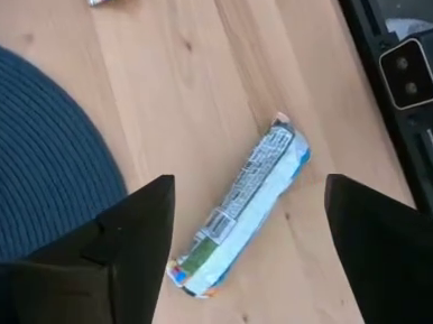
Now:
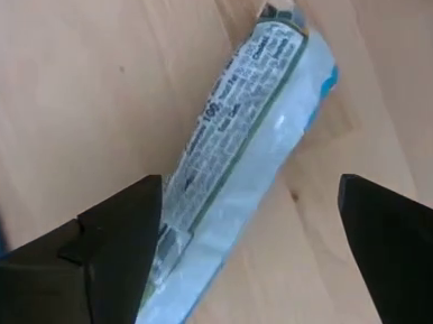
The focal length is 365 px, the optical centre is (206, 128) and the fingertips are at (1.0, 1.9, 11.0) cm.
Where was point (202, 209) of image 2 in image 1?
[242, 208]
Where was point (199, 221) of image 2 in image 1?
[240, 214]
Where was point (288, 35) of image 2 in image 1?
[285, 133]
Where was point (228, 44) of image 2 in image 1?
[257, 134]
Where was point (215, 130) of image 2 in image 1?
[250, 173]
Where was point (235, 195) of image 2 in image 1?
[258, 205]
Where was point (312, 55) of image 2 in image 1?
[296, 143]
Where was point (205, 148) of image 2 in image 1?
[245, 181]
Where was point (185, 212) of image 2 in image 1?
[234, 208]
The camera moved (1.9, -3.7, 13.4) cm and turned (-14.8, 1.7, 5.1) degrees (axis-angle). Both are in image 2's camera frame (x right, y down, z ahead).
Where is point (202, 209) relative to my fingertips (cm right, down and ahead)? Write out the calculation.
In image 1: (242, 208)
Lens distortion: small
Without the rotation = (242, 208) rotated by (14.8, -1.7, -5.1) degrees = (233, 110)
Disparity in y = 110 - 209 = -99 px
Pixels from centre = 110 - 128 = -18 px
Depth = (focal length * move down - pixels from centre * move ahead) / disparity = (365 * (-3.7) - (-18) * 13.4) / (-99) = (-1350.5 - (-241.2)) / (-99) = -1109.3 / (-99) = 11.2 cm
Right of the camera = (x - centre x) * depth / focal length = (202 - 206) * 11.2 / 365 = -0.1 cm
Down from the camera = (y - centre y) * depth / focal length = (209 - 128) * 11.2 / 365 = 2.5 cm
Offset = (right, down, depth) - fingertips = (-0.1, 2.5, 11.2) - (1.0, 1.9, 11.0) = (-1.1, 0.6, 0.2) cm
If I closed now, would that point be between the fingertips? yes
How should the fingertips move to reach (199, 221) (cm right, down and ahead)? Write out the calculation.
In image 1: (240, 214)
Lens distortion: small
Without the rotation = (240, 214) rotated by (14.8, -1.7, -5.1) degrees = (231, 115)
Disparity in y = 115 - 221 = -106 px
Pixels from centre = 115 - 128 = -13 px
Depth = (focal length * move down - pixels from centre * move ahead) / disparity = (365 * (-3.7) - (-13) * 13.4) / (-106) = (-1350.5 - (-174.2)) / (-106) = -1176.3 / (-106) = 11.1 cm
Right of the camera = (x - centre x) * depth / focal length = (199 - 206) * 11.1 / 365 = -0.2 cm
Down from the camera = (y - centre y) * depth / focal length = (221 - 128) * 11.1 / 365 = 2.8 cm
Offset = (right, down, depth) - fingertips = (-0.2, 2.8, 11.1) - (1.0, 1.9, 11.0) = (-1.2, 0.9, 0.1) cm
If I closed now, would that point be between the fingertips? yes
